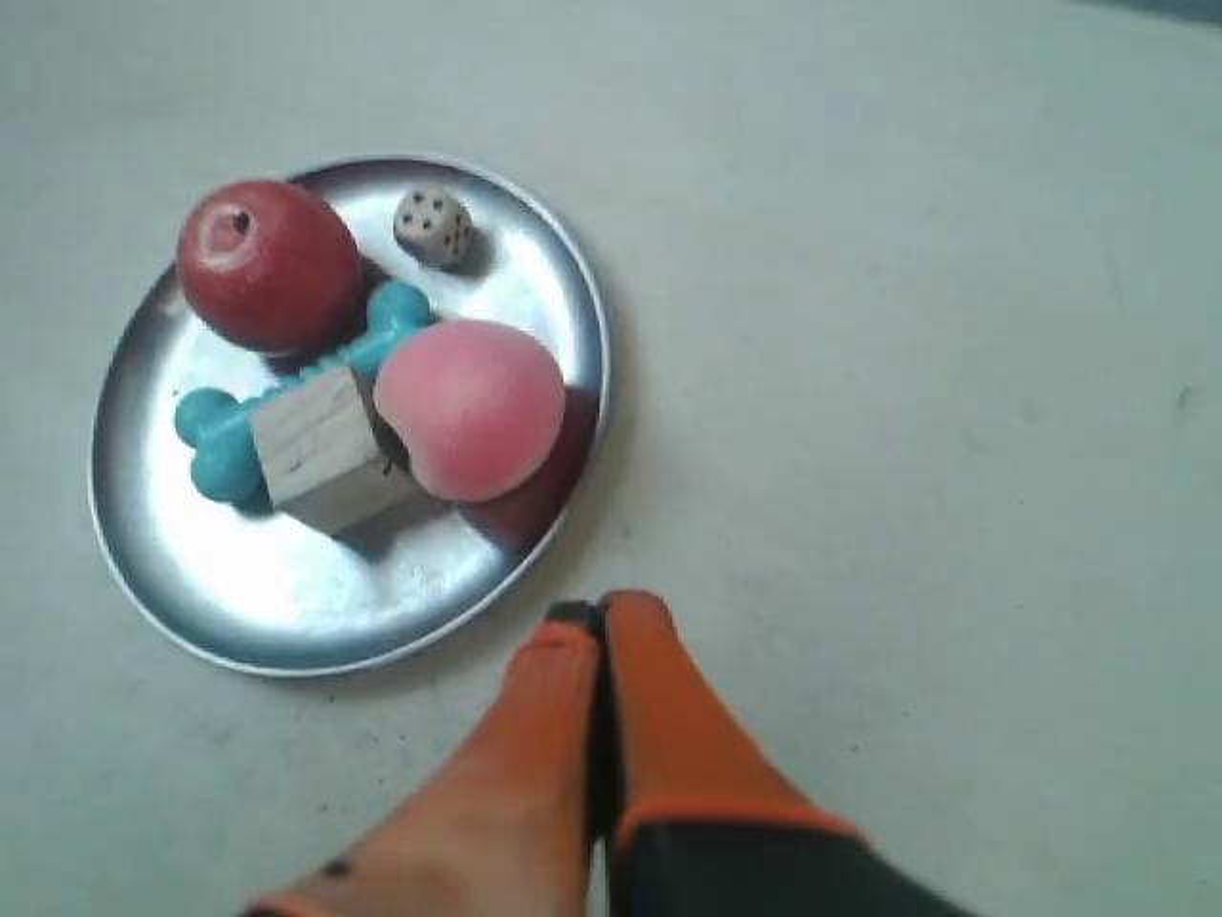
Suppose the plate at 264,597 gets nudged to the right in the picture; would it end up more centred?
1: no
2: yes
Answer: 2
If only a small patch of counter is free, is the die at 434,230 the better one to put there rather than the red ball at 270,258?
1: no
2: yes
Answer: 2
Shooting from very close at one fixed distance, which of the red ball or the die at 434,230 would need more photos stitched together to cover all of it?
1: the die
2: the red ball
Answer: 2
